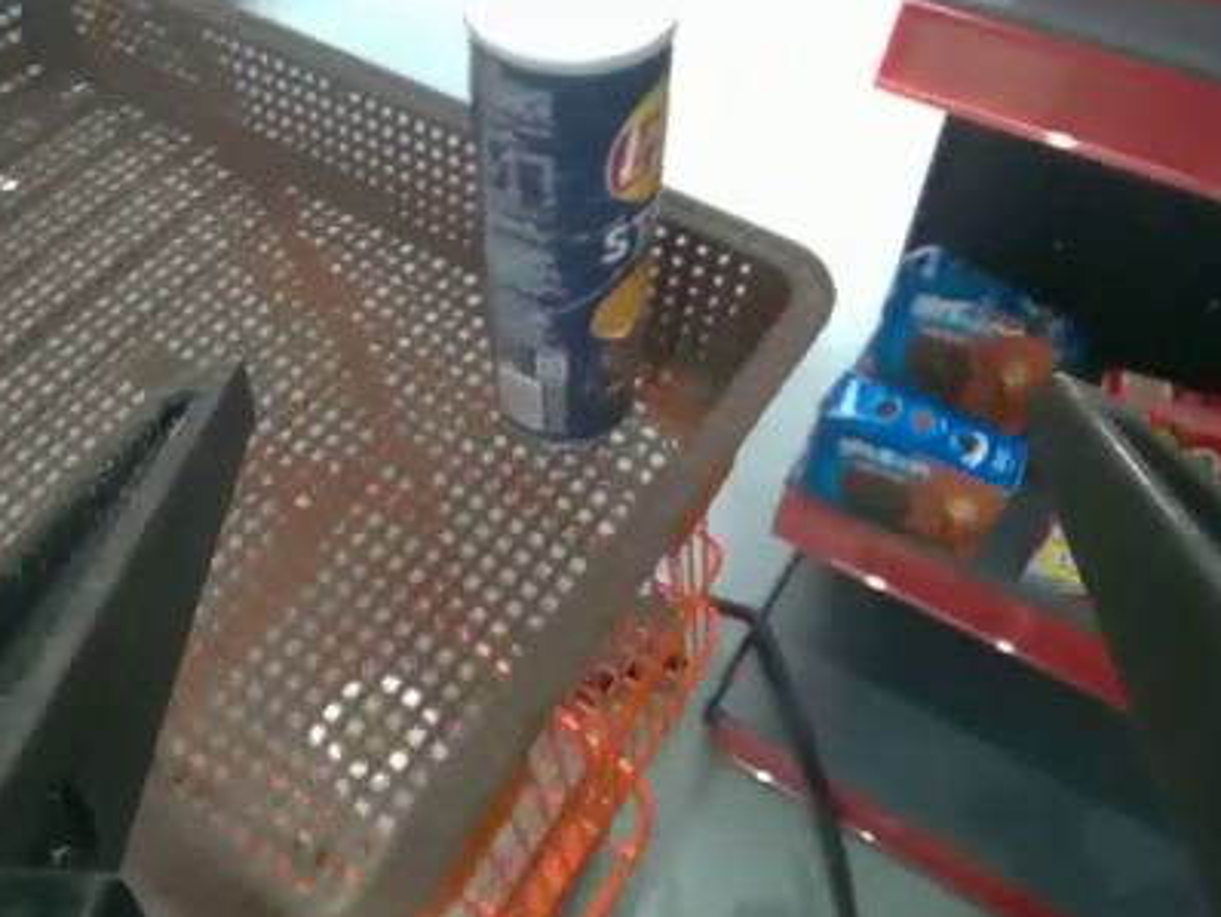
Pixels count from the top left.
Query: Looking at the picture, what's the actual width of the chip can?
Result: 6.3 cm
